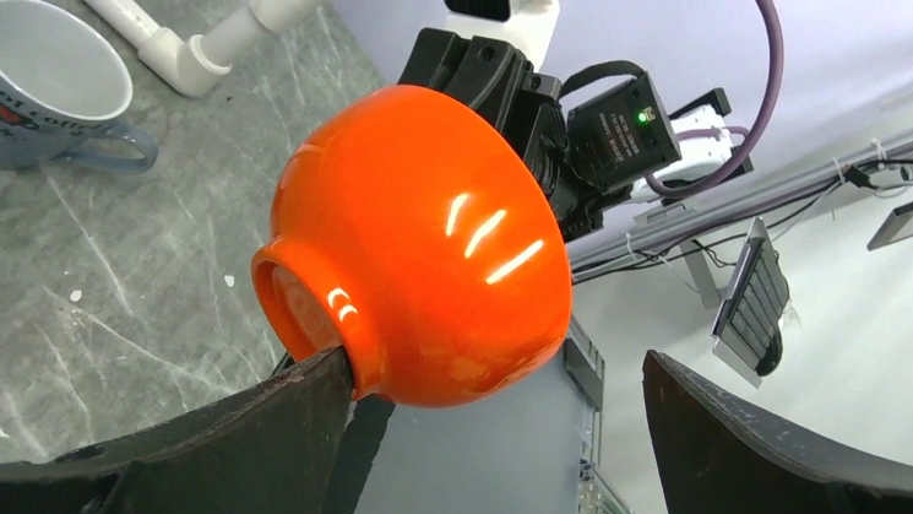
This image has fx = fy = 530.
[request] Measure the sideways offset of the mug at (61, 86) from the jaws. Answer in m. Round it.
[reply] 0.26 metres left
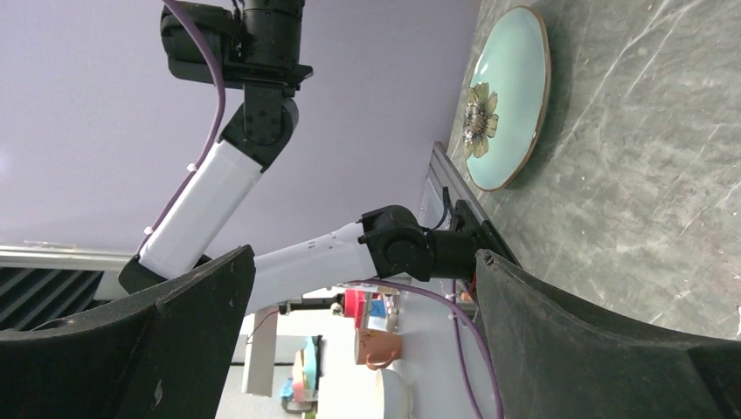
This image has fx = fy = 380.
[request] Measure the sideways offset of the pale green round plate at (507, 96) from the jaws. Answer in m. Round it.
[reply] 0.16 metres right
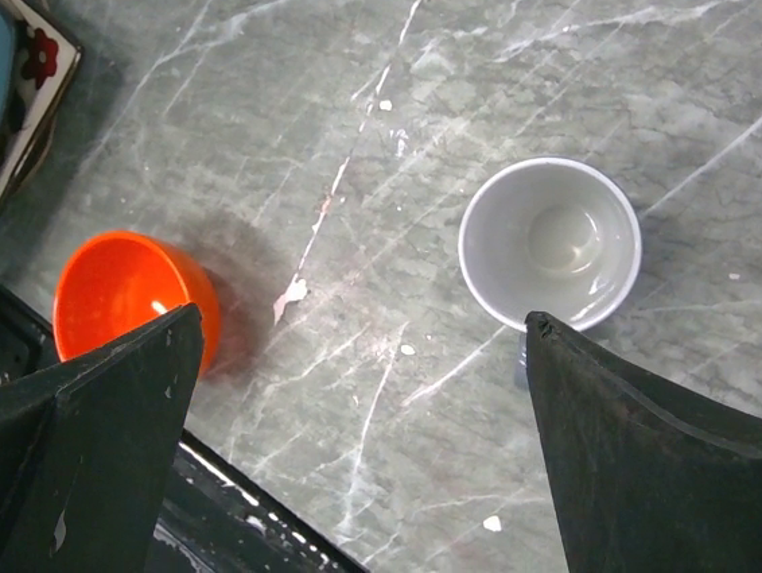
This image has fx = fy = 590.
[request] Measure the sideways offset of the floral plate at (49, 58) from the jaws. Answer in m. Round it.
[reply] 0.22 metres left
